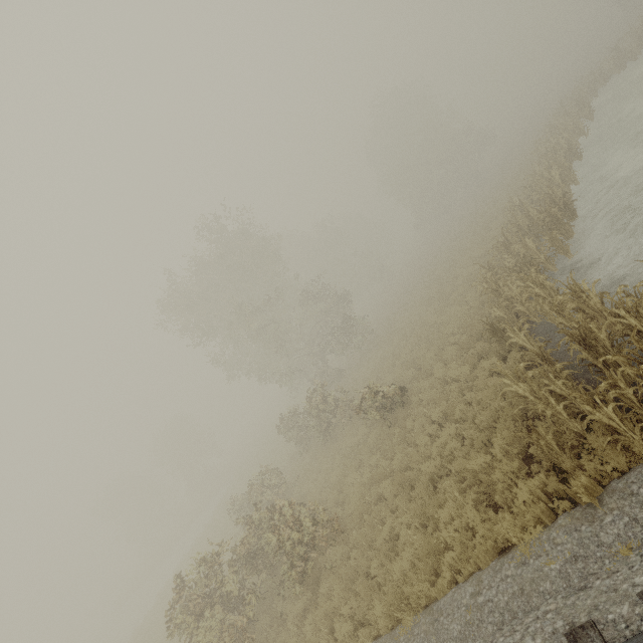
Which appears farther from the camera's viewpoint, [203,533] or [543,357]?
[203,533]

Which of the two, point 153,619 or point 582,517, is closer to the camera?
point 582,517

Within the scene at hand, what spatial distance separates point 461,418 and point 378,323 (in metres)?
21.8

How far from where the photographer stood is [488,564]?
6.16 m

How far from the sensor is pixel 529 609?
4.83m

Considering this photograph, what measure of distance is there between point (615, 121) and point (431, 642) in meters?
27.1

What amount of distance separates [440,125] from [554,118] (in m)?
21.1

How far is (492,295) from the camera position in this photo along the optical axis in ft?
39.1

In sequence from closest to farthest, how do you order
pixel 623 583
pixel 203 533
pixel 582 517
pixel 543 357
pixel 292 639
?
pixel 623 583, pixel 582 517, pixel 543 357, pixel 292 639, pixel 203 533

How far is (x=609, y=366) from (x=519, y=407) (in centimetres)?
193

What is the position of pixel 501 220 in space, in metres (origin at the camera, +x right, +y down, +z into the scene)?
(12.29, -6.88, 21.91)

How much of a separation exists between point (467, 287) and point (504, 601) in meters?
14.3

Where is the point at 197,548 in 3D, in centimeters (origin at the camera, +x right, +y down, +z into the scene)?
(-1043, 1905, 2703)

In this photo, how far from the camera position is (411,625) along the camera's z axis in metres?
6.26

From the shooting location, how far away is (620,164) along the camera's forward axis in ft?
47.8

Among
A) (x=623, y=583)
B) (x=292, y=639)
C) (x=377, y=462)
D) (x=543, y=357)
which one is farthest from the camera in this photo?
(x=377, y=462)

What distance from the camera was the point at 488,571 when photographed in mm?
5789

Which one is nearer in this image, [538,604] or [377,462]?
[538,604]
